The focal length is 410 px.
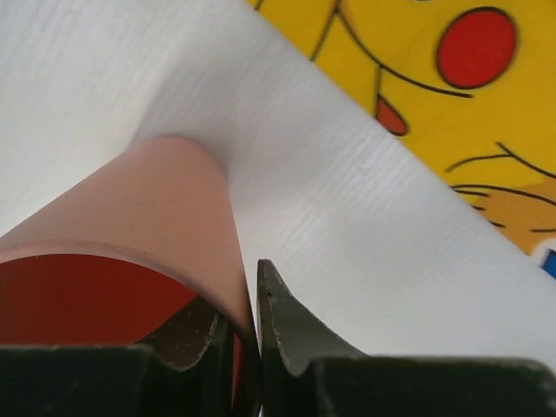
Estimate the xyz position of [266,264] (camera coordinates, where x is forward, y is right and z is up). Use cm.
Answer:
(13.7, -0.4, -1.9)

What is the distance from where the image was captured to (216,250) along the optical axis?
0.112 meters

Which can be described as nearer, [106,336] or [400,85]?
[106,336]

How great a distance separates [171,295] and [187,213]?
2.22 inches

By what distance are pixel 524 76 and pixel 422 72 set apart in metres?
0.045

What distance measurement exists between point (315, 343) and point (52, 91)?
187mm

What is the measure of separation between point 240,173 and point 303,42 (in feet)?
0.231

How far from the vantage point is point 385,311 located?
253 mm

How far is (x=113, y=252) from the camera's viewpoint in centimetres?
8.5

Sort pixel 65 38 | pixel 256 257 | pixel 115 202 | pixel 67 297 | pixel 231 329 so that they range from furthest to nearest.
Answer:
pixel 256 257 > pixel 65 38 > pixel 67 297 > pixel 115 202 > pixel 231 329

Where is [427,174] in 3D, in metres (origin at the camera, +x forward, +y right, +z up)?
(0.212, 0.075, 0.017)

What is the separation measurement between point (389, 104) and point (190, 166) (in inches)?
3.85

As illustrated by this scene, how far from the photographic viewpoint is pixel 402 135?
203mm

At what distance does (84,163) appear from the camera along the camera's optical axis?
214 mm

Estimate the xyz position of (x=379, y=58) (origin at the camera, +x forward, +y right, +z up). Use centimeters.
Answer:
(18.7, 4.5, 6.7)

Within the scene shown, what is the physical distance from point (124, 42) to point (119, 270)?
10.4cm

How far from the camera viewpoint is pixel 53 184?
0.721 ft

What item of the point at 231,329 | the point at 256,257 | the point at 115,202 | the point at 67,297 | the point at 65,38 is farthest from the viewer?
the point at 256,257

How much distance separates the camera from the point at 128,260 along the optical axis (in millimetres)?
86

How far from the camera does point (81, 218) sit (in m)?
0.096

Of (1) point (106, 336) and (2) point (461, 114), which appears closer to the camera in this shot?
(1) point (106, 336)

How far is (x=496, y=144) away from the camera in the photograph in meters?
0.203

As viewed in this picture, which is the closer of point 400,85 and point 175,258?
point 175,258
